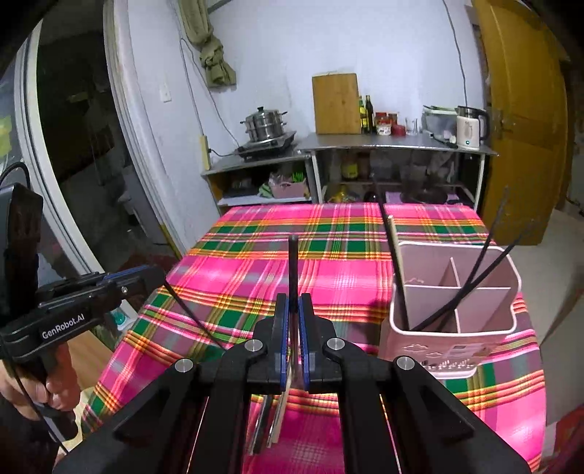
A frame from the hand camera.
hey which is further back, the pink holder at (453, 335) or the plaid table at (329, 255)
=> The plaid table.
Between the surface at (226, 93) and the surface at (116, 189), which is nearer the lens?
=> The surface at (226, 93) is closer.
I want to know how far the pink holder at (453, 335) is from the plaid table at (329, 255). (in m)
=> Estimated: 0.303 meters.
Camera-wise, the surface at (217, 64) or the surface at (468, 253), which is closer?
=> The nearer one is the surface at (468, 253).
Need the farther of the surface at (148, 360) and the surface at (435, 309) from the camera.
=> I think the surface at (148, 360).
